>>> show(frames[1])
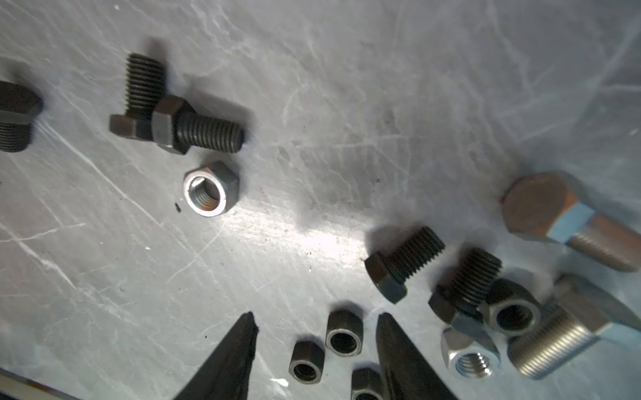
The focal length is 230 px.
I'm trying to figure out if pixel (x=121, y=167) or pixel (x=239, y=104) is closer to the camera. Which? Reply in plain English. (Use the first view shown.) Going with pixel (x=239, y=104).
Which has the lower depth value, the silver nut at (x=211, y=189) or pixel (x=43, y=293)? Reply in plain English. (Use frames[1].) The silver nut at (x=211, y=189) is closest.
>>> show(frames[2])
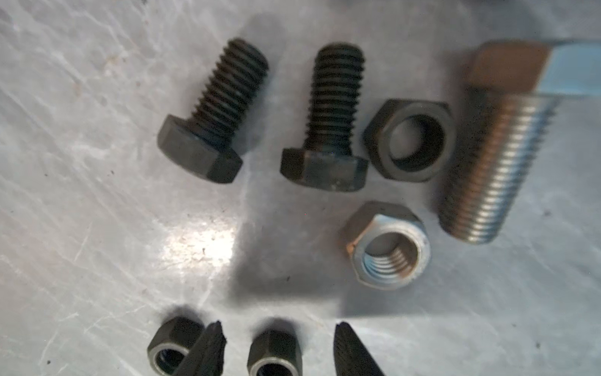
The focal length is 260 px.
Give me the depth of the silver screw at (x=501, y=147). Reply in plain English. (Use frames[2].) About 2.7 inches from the camera.
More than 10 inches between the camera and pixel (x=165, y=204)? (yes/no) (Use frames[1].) No
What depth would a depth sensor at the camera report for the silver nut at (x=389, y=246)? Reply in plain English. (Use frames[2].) Estimated at 3.6 inches.
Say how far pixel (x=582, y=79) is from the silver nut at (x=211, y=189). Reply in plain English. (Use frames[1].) Around 6.2 inches, point to point.
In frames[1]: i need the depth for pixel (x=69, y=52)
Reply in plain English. Its depth is about 4.4 inches.
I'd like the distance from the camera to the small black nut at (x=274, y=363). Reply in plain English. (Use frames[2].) It's about 4.2 inches away.
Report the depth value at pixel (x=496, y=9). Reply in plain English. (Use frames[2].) I'd estimate 2.8 inches.
